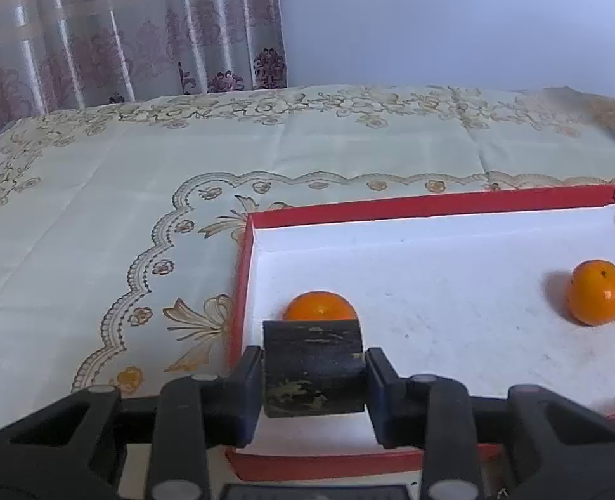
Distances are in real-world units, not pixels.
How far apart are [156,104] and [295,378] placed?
0.579m

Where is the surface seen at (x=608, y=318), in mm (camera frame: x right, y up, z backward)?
(189, -44, -252)

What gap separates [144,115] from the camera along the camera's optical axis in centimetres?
58.5

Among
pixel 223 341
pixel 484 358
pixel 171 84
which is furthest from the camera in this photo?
pixel 171 84

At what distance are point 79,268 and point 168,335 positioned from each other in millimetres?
118

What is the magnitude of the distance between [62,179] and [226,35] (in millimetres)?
840

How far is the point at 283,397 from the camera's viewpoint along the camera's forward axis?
13.9 centimetres

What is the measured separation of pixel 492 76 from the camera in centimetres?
106.6

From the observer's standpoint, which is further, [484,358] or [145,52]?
[145,52]

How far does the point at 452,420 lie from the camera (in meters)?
0.082

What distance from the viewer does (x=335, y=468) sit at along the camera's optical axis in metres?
0.200

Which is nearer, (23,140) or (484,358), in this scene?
(484,358)

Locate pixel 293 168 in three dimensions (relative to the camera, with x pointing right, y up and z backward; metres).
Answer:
(-0.013, 0.077, -0.446)

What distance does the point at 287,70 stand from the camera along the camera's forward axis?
131.0cm

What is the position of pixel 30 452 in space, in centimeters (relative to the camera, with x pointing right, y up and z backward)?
(-4.6, -3.3, -6.3)

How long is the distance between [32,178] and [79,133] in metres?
0.108

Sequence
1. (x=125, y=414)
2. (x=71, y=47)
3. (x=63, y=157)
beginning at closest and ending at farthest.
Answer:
(x=125, y=414), (x=63, y=157), (x=71, y=47)

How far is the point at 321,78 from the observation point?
127.5 centimetres

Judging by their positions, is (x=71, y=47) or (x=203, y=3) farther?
(x=203, y=3)

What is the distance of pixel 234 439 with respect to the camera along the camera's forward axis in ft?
0.325

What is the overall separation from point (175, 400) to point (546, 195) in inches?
12.95

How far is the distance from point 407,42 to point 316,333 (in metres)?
1.134

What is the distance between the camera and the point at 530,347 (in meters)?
0.262
